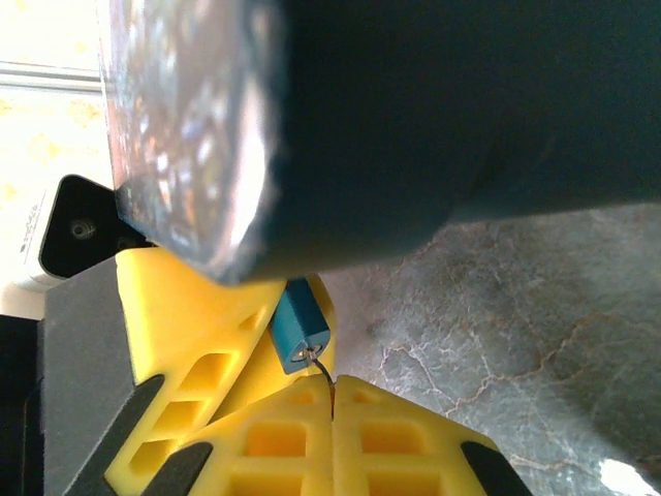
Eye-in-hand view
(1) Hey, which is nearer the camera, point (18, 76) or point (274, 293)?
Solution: point (274, 293)
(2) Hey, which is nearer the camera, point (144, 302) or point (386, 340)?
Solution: point (144, 302)
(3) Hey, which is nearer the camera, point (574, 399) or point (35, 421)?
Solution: point (574, 399)
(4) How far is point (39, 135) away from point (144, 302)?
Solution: 0.753 metres
